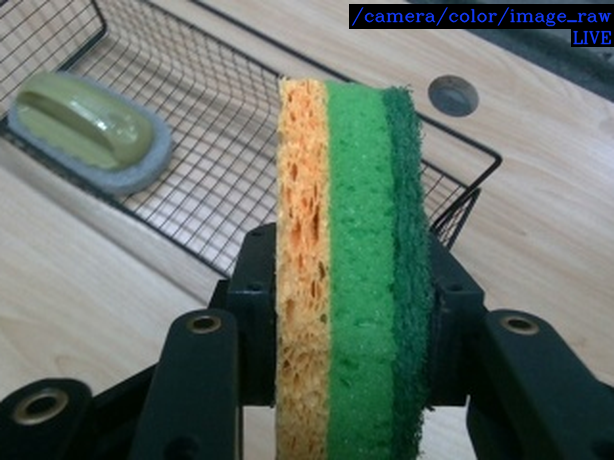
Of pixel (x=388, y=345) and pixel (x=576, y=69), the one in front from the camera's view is pixel (x=388, y=345).
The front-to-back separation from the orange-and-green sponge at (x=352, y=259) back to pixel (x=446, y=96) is 33 cm.
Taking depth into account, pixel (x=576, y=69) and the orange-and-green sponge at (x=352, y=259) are 158 cm apart.
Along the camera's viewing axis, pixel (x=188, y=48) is 40 cm out.
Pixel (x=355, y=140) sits 8 cm from the camera.
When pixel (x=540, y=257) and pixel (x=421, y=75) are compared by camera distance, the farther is pixel (x=421, y=75).
